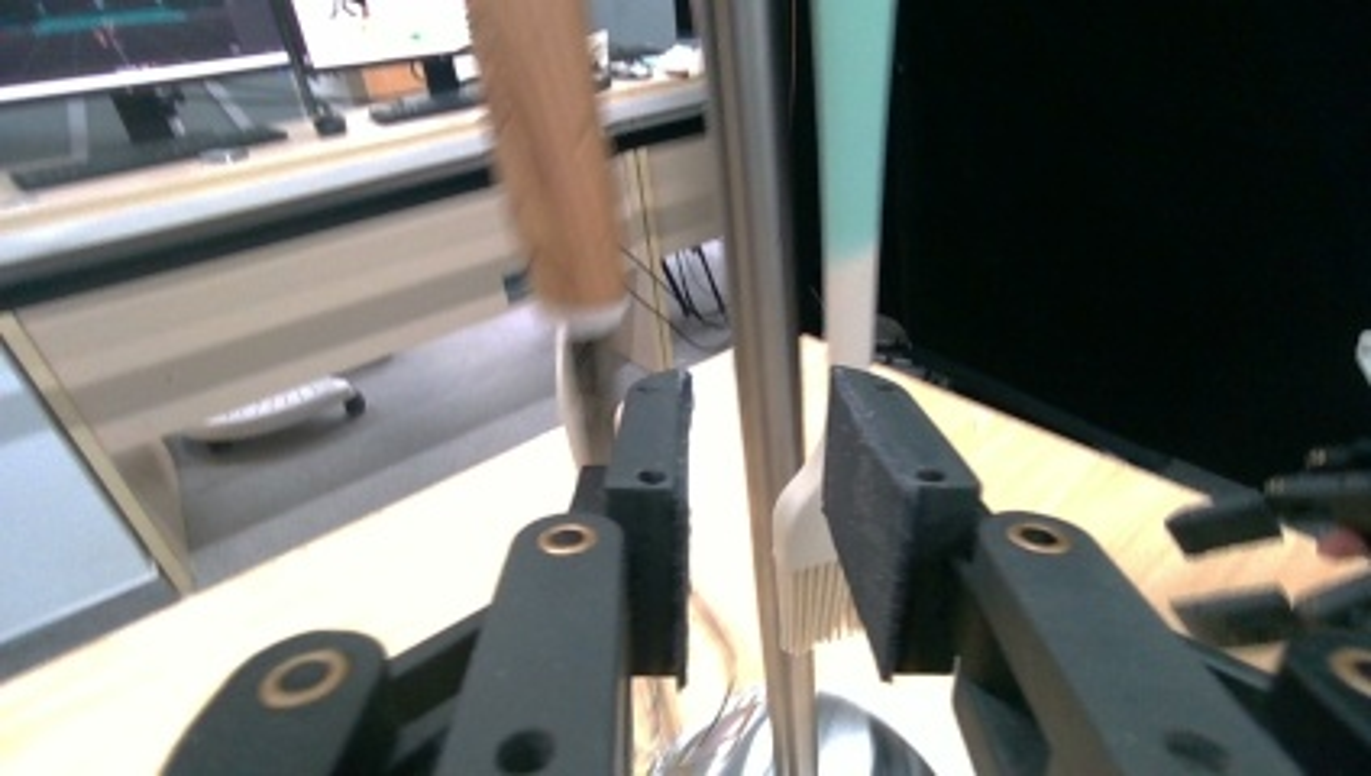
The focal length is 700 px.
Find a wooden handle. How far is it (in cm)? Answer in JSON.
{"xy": [541, 40], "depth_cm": 10.4}
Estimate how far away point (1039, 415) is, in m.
1.442
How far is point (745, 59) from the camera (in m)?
0.149
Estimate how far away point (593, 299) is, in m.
0.127
